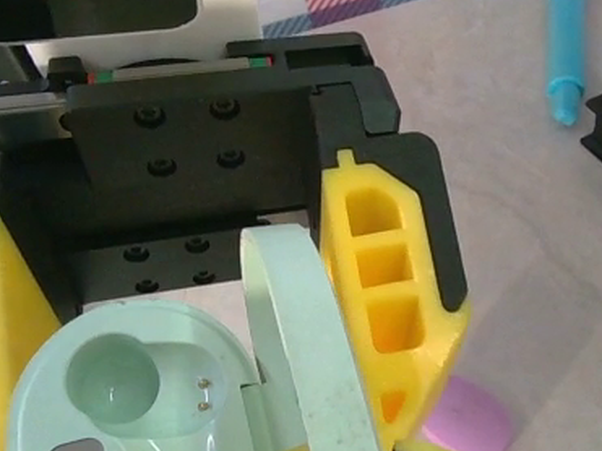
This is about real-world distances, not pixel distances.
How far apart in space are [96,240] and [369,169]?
73 millimetres

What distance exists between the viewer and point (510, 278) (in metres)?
0.441

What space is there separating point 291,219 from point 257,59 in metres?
0.043

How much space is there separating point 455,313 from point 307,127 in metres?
0.055

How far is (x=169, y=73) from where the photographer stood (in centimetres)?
14.5

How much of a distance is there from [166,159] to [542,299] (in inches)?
13.52

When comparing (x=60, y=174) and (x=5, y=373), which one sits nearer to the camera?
(x=5, y=373)

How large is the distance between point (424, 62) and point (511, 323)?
1.009 feet

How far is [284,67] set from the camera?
0.149 metres

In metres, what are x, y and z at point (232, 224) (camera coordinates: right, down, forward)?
(-0.017, 0.000, 0.169)

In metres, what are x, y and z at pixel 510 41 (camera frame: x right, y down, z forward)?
(0.207, -0.182, 0.617)

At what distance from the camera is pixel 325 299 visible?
7.6 centimetres

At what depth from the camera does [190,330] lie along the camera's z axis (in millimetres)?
102

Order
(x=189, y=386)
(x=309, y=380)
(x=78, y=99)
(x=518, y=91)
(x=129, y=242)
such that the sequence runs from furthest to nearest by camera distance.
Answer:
(x=518, y=91)
(x=129, y=242)
(x=78, y=99)
(x=189, y=386)
(x=309, y=380)

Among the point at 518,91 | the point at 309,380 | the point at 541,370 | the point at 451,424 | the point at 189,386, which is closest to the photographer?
the point at 309,380

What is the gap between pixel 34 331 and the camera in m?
0.130

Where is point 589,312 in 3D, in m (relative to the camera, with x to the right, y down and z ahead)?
(0.193, 0.058, 0.410)

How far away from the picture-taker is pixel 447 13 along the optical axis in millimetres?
671

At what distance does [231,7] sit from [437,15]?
578 millimetres

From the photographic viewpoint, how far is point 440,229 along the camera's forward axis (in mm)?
127

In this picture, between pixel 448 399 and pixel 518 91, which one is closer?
pixel 448 399

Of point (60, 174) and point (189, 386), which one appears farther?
point (60, 174)

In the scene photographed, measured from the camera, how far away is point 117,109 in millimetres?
138
